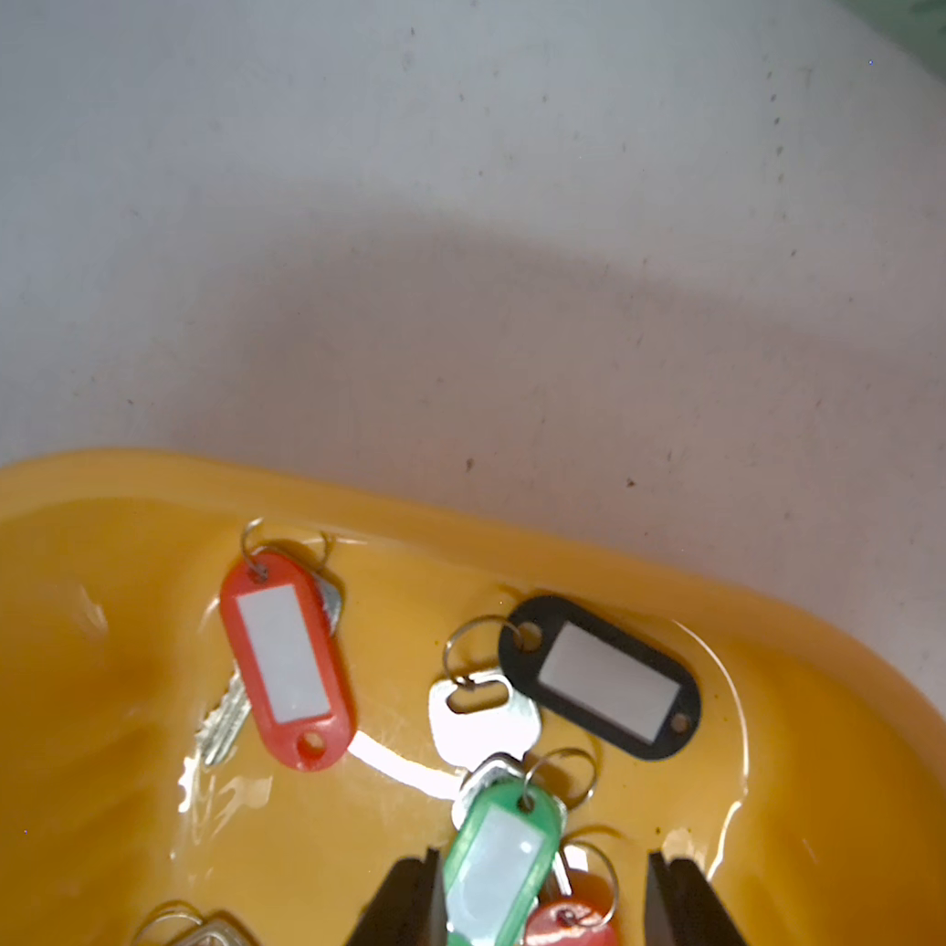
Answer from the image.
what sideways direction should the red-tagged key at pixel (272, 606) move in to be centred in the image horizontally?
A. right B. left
A
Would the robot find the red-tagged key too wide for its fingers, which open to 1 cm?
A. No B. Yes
B
